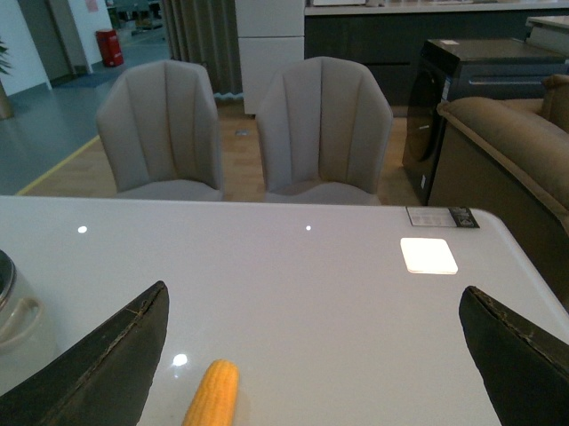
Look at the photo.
- What lateral and vertical jog brings the TCP onto the line toward the pot at (x=28, y=348) (inches)? Count right and up as positive.
= -12.0, -10.4
- In gripper-forward terms, how far away is the pot at (x=28, y=348) from the tips (inches)?
= 7.8
